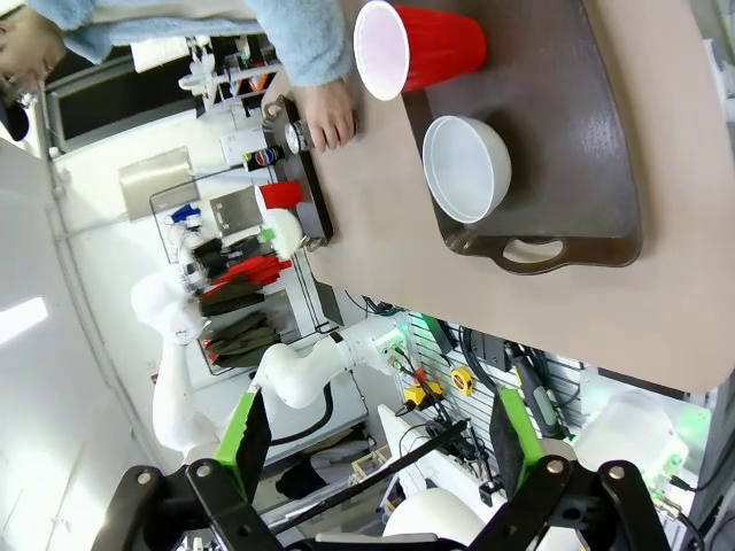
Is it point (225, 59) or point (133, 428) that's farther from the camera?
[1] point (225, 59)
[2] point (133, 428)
[2] point (133, 428)
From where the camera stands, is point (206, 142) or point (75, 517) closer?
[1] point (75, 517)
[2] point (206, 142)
[1] point (75, 517)
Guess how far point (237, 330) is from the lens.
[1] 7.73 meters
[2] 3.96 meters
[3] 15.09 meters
[2] 3.96 meters
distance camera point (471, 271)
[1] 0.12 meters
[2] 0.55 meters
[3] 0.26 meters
[2] 0.55 meters
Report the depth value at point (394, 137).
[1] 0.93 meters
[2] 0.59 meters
[2] 0.59 meters
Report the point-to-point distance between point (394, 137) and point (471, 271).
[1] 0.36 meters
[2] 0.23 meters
[2] 0.23 meters
